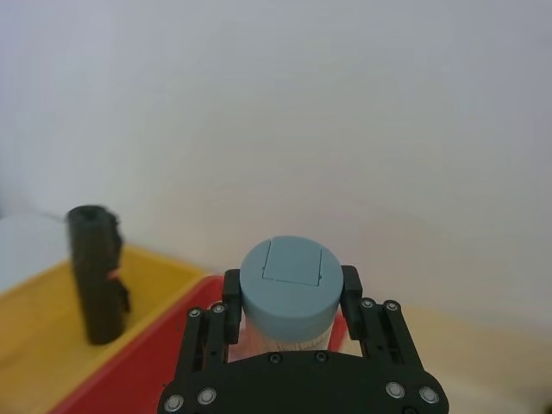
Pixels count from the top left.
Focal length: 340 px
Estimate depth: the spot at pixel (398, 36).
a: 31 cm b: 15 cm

a

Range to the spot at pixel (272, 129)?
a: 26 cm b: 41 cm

b

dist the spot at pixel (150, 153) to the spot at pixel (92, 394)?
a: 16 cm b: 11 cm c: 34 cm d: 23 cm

c

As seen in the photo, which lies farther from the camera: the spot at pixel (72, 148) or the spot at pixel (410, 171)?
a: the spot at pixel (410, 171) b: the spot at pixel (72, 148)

b

